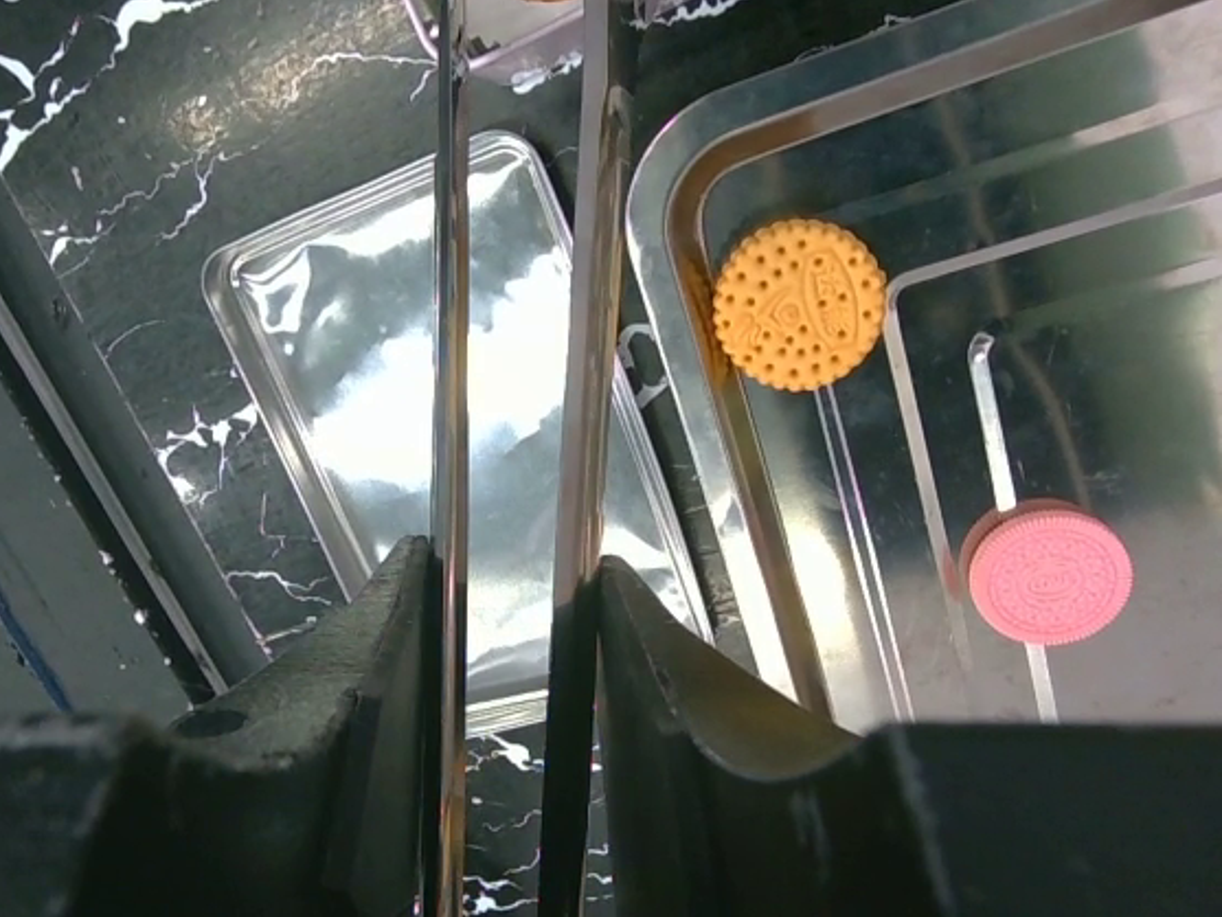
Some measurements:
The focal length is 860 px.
To make the pink cookie at <1049, 573>'s bounding box enclose the scalloped orange cookie at <799, 292> as well, do you extend it on the right or left side?
a: left
b: right
Answer:
a
In the camera image, the scalloped orange cookie at <799, 292> is present on which side of the pink cookie at <1049, 573>: left or right?
a: left
b: right
Answer:
a
Reading the photo as a north-up map, which of the scalloped orange cookie at <799, 292> or the pink cookie at <1049, 573> would you reach first when walking in from its southern edge?
a: the pink cookie
b: the scalloped orange cookie
Answer:
a
